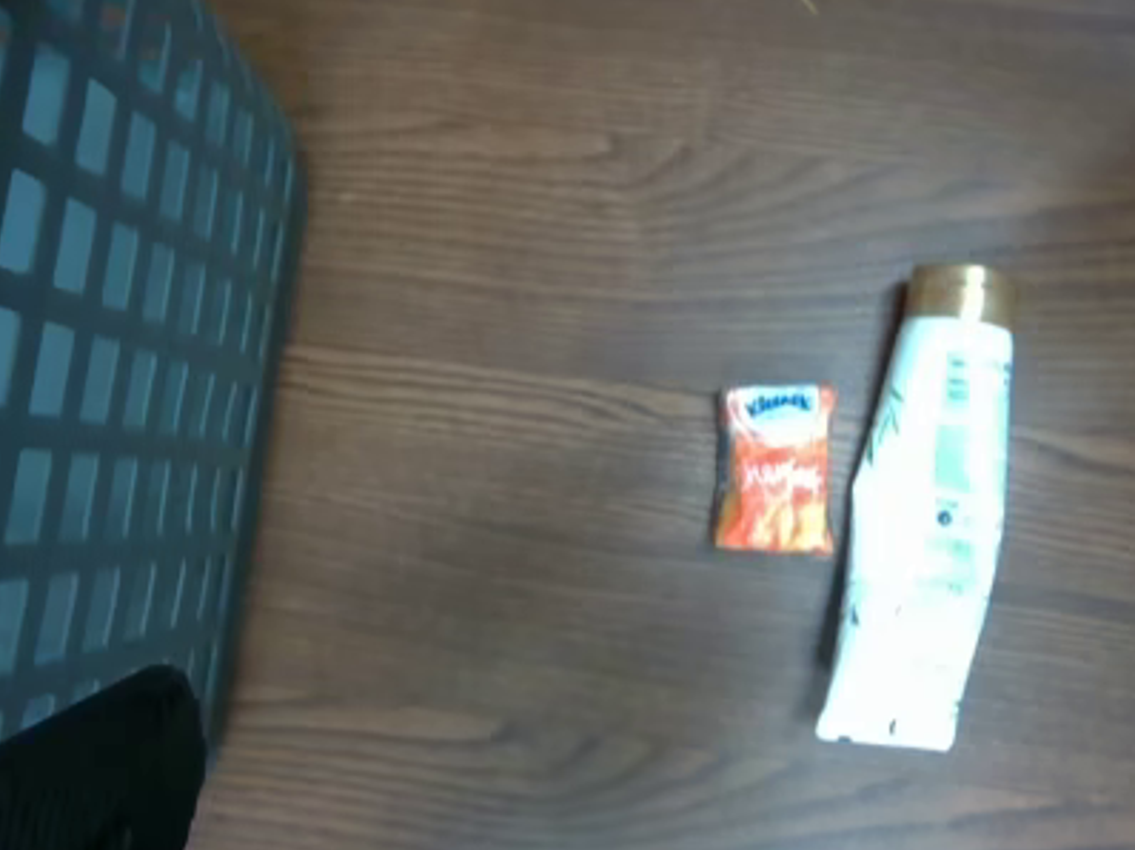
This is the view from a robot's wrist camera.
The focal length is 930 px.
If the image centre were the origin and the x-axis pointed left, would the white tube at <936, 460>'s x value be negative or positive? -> negative
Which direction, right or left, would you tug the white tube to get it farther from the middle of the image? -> right
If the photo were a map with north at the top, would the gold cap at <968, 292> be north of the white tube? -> yes
